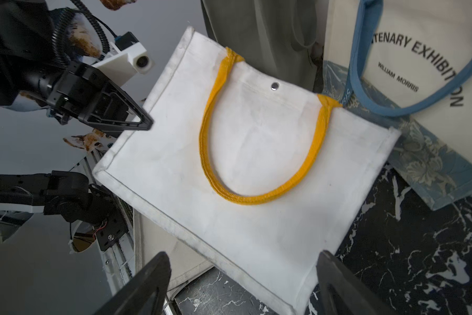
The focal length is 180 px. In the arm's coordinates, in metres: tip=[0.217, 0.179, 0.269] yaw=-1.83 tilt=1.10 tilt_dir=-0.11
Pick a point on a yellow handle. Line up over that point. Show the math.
Yellow handle: pixel (329, 103)
Going straight down, the gripper lands at: (277, 278)
Offset right in the picture ≈ 0.087 m
Offset up in the picture ≈ 0.163 m
Picture right, in the arm's axes = (cos(yaw), sin(yaw)) = (cos(-1.83), sin(-1.83)) = (-0.256, -0.967)
Picture up, in the arm's axes = (-sin(yaw), cos(yaw)) = (0.967, -0.256)
Move = offset right × picture right + offset up × picture up = 0.087 × (-0.256, -0.967) + 0.163 × (0.967, -0.256) = (0.135, -0.126) m
Goal = tip + move = (0.217, 0.179) + (0.135, -0.126) = (0.352, 0.053) m
Distance to move = √(0.135² + (-0.126)²) = 0.185 m
Lined up before moving (within 0.02 m)? 0.185 ≥ 0.02, so no
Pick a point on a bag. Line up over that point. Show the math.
Bag: pixel (264, 242)
Going straight down, the gripper lands at: (277, 278)
Offset right in the picture ≈ -0.011 m
Offset up in the picture ≈ 0.032 m
Picture right, in the arm's axes = (cos(yaw), sin(yaw)) = (cos(-1.83), sin(-1.83)) = (-0.256, -0.967)
Picture up, in the arm's axes = (-sin(yaw), cos(yaw)) = (0.967, -0.256)
Move = offset right × picture right + offset up × picture up = -0.011 × (-0.256, -0.967) + 0.032 × (0.967, -0.256) = (0.034, 0.002) m
Goal = tip + move = (0.217, 0.179) + (0.034, 0.002) = (0.251, 0.181) m
Distance to move = √(0.034² + 0.002²) = 0.034 m
Lined up before moving (within 0.02 m)? 0.034 ≥ 0.02, so no
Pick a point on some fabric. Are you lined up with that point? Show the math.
Fabric: pixel (266, 30)
Going straight down, the gripper lands at: (277, 278)
Offset right in the picture ≈ 0.027 m, ignoring height (the point only appears left of the landing spot because of the viewpoint)
Offset up in the picture ≈ 0.298 m
Picture right, in the arm's axes = (cos(yaw), sin(yaw)) = (cos(-1.83), sin(-1.83)) = (-0.256, -0.967)
Picture up, in the arm's axes = (-sin(yaw), cos(yaw)) = (0.967, -0.256)
Move = offset right × picture right + offset up × picture up = 0.027 × (-0.256, -0.967) + 0.298 × (0.967, -0.256) = (0.281, -0.102) m
Goal = tip + move = (0.217, 0.179) + (0.281, -0.102) = (0.498, 0.077) m
Distance to move = √(0.281² + (-0.102)²) = 0.299 m
Lined up (within 0.02 m)? 0.299 ≥ 0.02, so no
